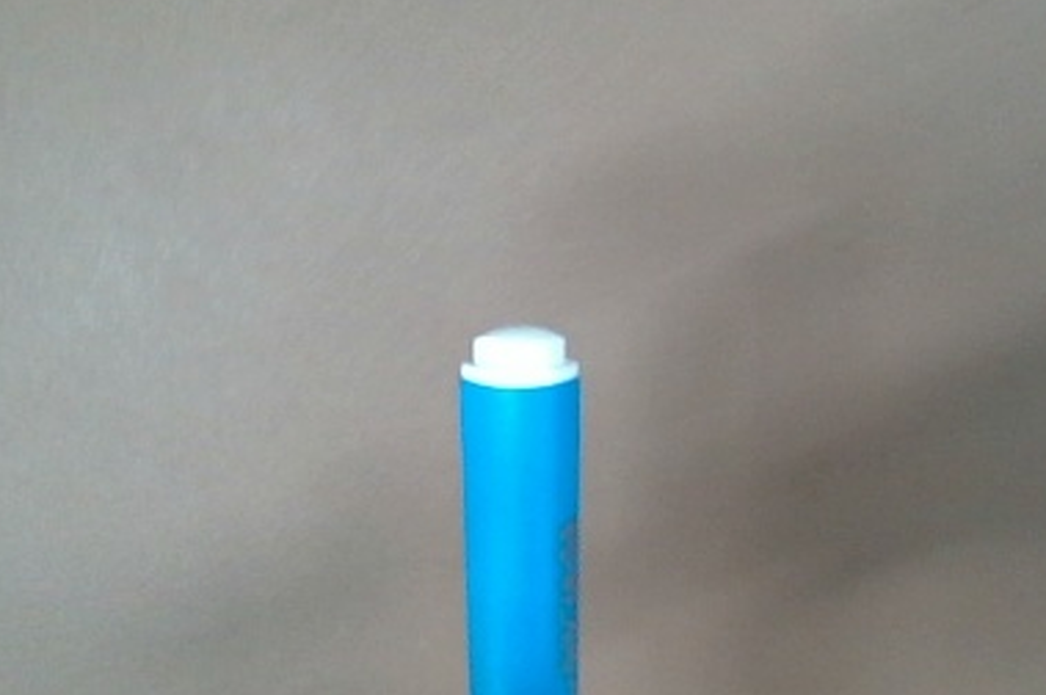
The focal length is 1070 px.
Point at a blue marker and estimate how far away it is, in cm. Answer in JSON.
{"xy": [520, 619], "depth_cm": 13.5}
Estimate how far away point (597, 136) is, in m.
0.231
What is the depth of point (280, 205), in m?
0.237
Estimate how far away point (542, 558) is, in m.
0.133
